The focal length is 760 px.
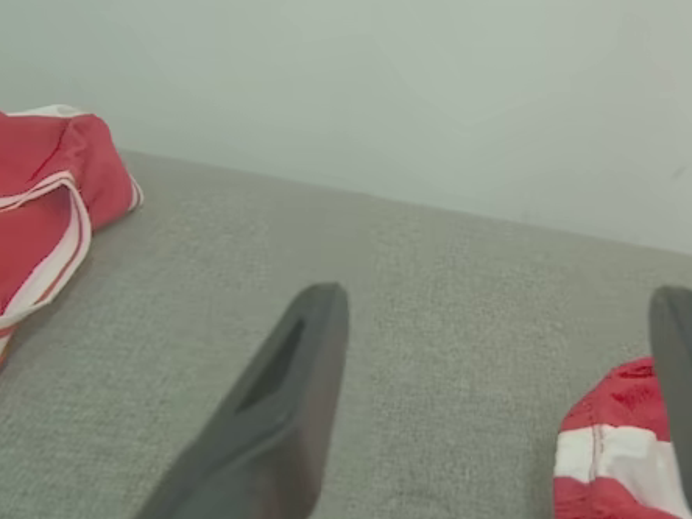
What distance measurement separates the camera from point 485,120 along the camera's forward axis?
0.611m

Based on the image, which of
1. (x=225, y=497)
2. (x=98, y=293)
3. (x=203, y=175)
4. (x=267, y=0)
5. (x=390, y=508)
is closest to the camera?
(x=225, y=497)

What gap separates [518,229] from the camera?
44.0 cm

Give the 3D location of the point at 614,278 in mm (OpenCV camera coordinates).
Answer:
(147, 10, 396)

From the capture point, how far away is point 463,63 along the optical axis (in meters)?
0.593

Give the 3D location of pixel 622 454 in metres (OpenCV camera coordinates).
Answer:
(0.083, 0.059, 0.215)

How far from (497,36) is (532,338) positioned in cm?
33.1

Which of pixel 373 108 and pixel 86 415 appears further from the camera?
pixel 373 108

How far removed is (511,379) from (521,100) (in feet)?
1.168

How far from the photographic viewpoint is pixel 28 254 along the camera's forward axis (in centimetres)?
32.8

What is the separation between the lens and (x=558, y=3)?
0.564 meters

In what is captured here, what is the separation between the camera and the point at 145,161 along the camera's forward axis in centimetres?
46.8

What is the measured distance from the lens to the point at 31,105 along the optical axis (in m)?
0.655

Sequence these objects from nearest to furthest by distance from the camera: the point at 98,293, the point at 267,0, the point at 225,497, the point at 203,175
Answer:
the point at 225,497 → the point at 98,293 → the point at 203,175 → the point at 267,0

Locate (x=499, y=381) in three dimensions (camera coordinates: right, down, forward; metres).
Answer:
(0.062, 0.049, 0.299)

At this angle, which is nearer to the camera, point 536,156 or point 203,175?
point 203,175

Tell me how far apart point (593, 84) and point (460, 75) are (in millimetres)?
107

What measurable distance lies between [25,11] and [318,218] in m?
0.348

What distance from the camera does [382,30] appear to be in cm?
59.1

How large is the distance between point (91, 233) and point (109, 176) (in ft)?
0.093

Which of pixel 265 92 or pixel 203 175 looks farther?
pixel 265 92

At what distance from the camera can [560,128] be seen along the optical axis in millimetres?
606

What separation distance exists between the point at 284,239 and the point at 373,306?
73mm
